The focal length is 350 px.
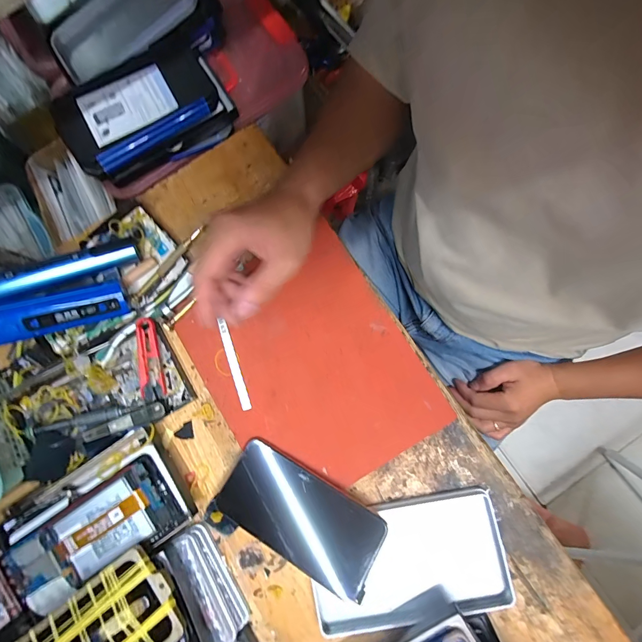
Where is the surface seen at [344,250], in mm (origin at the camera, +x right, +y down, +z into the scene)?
(26, -77, 381)

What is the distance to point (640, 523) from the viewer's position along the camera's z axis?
90.0 centimetres

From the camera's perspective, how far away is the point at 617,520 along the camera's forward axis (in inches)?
35.99

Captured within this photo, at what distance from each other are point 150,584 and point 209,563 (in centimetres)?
5.5

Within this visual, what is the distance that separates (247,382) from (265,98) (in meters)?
0.354

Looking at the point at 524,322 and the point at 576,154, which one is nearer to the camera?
the point at 576,154

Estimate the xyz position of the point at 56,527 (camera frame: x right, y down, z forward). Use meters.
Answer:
(-0.242, 0.189, 0.316)

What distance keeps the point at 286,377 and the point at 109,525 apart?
0.207m

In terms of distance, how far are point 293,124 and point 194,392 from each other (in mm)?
420

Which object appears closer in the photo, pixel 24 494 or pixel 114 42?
pixel 24 494

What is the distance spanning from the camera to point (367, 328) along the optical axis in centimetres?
36.4

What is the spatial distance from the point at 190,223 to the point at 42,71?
1.051 ft

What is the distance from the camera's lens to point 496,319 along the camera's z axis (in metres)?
0.388

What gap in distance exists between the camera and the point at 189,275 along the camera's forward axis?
14.57 inches

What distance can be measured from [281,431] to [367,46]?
0.378m

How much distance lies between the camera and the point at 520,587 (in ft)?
1.065

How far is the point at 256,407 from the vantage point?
1.171 feet

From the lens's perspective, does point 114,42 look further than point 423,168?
Yes

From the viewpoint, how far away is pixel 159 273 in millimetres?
374

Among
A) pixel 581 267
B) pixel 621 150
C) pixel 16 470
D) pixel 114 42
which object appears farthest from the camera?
pixel 114 42

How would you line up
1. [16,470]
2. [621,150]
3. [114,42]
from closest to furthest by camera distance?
[621,150]
[16,470]
[114,42]

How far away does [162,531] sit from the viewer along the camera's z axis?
1.035ft

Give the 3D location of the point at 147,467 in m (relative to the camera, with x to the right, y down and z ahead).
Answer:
(-0.162, 0.136, 0.321)
